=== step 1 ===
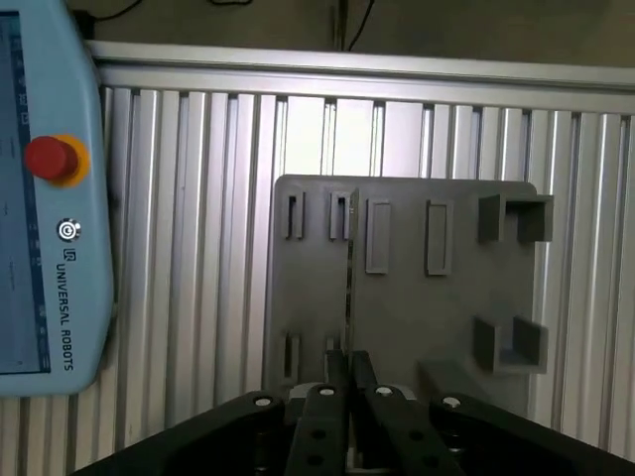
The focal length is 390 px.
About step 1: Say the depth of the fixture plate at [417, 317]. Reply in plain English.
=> 30.8 centimeters.
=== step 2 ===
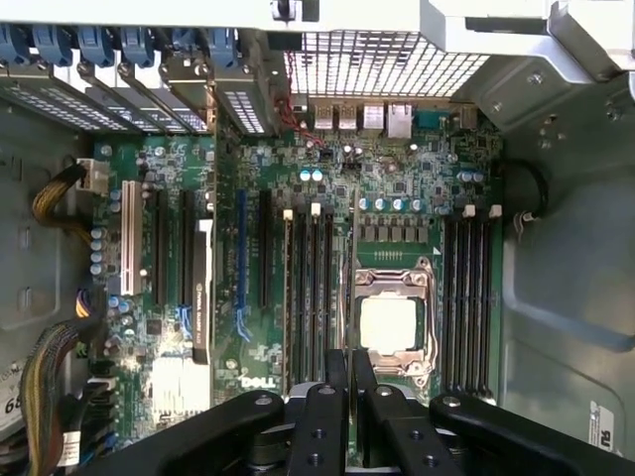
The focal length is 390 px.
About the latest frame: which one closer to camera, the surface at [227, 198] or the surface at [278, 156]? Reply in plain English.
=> The surface at [227, 198], by the look of it.
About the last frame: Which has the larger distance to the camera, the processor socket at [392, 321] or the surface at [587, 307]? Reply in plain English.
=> The farther one is the processor socket at [392, 321].
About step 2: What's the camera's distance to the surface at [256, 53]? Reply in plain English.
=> About 19.8 centimeters from the camera.
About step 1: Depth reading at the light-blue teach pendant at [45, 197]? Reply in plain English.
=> Close to 27.7 centimeters.
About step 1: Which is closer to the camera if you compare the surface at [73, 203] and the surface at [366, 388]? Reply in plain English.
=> It looks like the surface at [366, 388] is nearer.
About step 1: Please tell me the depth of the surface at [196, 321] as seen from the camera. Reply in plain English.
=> It's roughly 31.7 centimeters from the lens.
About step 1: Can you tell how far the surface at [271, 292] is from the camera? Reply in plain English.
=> About 31.9 centimeters.
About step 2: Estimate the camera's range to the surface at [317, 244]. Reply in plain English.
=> Maybe 30.2 centimeters.
